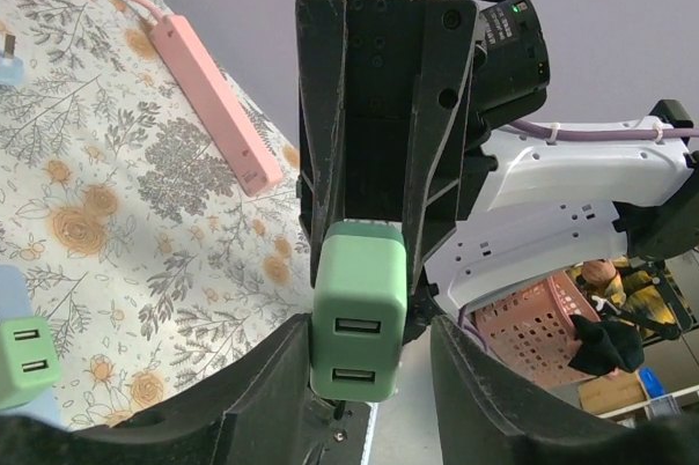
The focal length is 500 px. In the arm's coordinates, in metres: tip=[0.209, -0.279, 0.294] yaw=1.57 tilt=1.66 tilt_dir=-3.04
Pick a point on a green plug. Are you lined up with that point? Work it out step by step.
Green plug: pixel (13, 355)
Spot straight below the gripper: below the image
Error right in the image ≈ -0.051 m
Error up in the image ≈ 0.059 m
Image right, in the arm's axes = (cos(yaw), sin(yaw)) = (cos(1.57), sin(1.57)) = (0.001, 1.000)
Image up, in the arm's axes = (-sin(yaw), cos(yaw)) = (-1.000, 0.001)
Move = error right × image right + error up × image up = -0.051 × (0.001, 1.000) + 0.059 × (-1.000, 0.001) = (-0.059, -0.051) m
New position = tip + move = (0.209, -0.279) + (-0.059, -0.051) = (0.150, -0.330) m
Length of the move = √((-0.059)² + (-0.051)²) = 0.078 m
Lined up (within 0.02 m)? 0.078 ≥ 0.02, so no
